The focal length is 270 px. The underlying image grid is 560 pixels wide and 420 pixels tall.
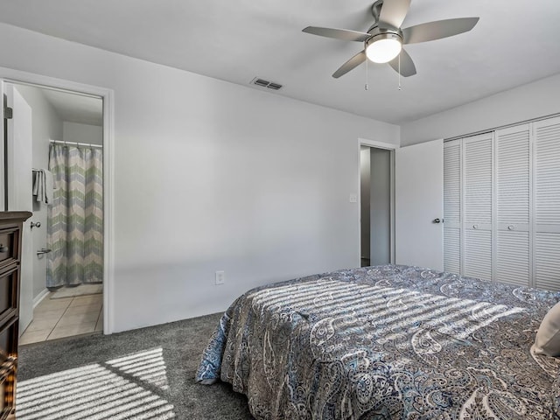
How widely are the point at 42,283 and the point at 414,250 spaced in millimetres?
4887

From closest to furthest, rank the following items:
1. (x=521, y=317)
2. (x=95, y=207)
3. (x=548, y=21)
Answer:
1. (x=521, y=317)
2. (x=548, y=21)
3. (x=95, y=207)

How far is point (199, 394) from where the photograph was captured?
1.51 m

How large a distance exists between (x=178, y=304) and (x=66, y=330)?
3.14ft

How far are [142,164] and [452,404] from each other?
259cm

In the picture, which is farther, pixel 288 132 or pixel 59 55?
pixel 288 132

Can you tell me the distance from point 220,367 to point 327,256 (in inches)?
86.3

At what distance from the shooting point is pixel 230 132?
9.37 feet

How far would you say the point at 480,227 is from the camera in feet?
10.9

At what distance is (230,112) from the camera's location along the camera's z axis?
9.39 ft

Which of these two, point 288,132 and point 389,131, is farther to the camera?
point 389,131

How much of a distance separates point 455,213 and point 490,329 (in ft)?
9.83

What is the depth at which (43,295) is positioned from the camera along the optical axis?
336 cm

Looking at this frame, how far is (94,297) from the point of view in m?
3.38

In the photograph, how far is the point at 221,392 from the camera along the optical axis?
5.00ft

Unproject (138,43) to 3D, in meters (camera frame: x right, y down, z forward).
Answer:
(-1.14, -1.34, 2.20)

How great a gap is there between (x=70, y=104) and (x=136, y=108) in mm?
2085

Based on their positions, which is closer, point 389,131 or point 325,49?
point 325,49

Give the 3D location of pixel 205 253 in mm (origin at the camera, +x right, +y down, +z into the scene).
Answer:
(-746, 432, 2715)

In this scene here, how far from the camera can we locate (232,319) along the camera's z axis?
155cm

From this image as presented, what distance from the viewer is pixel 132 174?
2.40m

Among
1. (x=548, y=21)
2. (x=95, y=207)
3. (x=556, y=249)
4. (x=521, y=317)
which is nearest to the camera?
(x=521, y=317)

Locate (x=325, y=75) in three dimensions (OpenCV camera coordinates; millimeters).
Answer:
(448, -1335, 2705)
